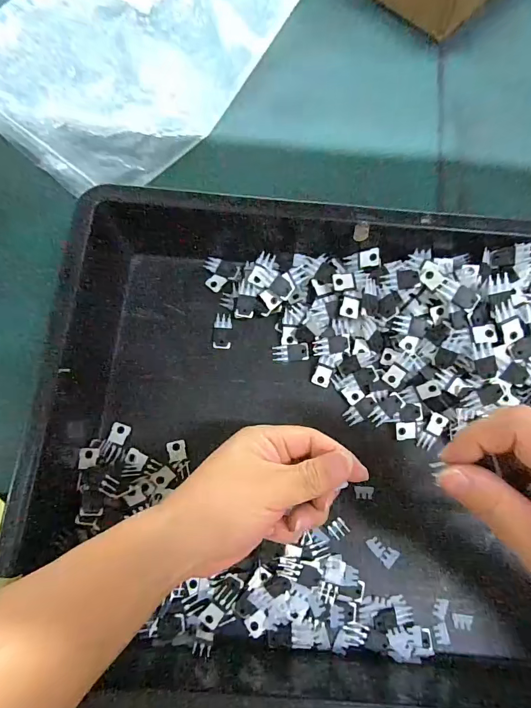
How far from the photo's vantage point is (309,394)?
0.347 meters

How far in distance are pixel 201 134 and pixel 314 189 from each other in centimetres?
14.2

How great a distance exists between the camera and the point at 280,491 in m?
0.223

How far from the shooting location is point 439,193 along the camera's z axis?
420mm

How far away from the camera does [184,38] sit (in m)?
0.478

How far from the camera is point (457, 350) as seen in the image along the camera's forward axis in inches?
11.94

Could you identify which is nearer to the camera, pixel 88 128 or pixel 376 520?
pixel 376 520

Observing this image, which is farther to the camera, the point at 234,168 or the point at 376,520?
the point at 234,168

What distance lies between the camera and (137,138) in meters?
0.453

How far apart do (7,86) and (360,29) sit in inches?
16.16

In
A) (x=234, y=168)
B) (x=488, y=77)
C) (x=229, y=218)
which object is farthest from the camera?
(x=488, y=77)

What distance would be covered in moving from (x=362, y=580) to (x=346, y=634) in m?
0.041

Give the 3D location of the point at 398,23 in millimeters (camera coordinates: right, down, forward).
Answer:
(160, -387, 489)

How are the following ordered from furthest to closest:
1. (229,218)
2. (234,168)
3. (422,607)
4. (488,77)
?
(488,77)
(234,168)
(229,218)
(422,607)

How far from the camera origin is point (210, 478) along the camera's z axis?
22.2 centimetres

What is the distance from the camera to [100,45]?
0.500 meters

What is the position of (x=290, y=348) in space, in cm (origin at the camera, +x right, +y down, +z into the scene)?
(2.4, -0.2, 35.5)

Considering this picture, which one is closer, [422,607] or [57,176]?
[422,607]

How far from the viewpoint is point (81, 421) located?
0.323 metres

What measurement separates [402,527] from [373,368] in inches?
5.50

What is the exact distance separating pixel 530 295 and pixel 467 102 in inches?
11.59

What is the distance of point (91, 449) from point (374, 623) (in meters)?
0.268

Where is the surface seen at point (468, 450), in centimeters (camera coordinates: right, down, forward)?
(10.3, 5.0, 18.2)
